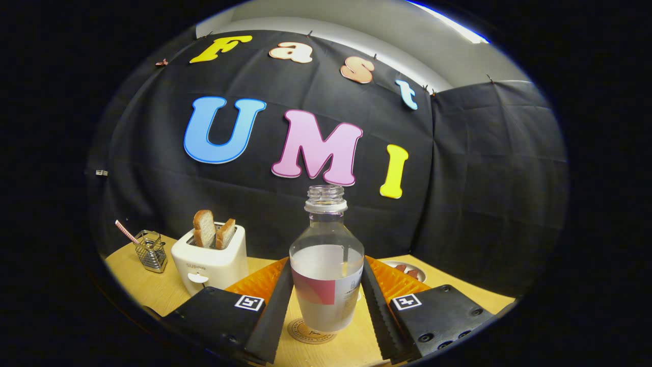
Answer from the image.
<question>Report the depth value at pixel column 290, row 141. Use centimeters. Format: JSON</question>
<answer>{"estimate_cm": 56.8}</answer>
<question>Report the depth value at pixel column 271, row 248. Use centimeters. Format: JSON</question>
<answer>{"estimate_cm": 56.0}</answer>
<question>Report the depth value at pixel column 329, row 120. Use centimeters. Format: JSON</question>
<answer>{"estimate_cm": 63.3}</answer>
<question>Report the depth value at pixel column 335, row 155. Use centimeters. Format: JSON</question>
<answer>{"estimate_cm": 64.8}</answer>
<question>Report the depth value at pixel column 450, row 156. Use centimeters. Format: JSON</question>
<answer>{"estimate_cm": 88.3}</answer>
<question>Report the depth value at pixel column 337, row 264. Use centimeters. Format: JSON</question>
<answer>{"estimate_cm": 10.5}</answer>
